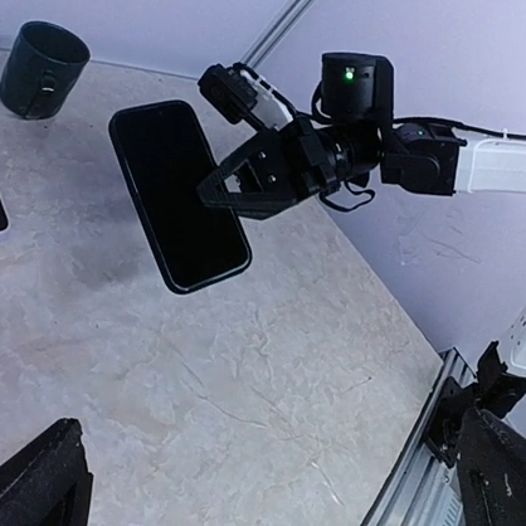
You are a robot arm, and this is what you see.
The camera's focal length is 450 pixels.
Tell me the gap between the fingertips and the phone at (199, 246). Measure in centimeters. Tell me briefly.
It measures 24.8 centimetres.
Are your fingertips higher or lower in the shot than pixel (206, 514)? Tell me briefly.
The fingertips are higher in the shot.
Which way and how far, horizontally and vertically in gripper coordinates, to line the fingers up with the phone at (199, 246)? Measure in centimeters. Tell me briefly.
It's 5.1 centimetres left and 7.4 centimetres down.
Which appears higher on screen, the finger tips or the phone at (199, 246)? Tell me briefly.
The phone at (199, 246) is higher in the frame.
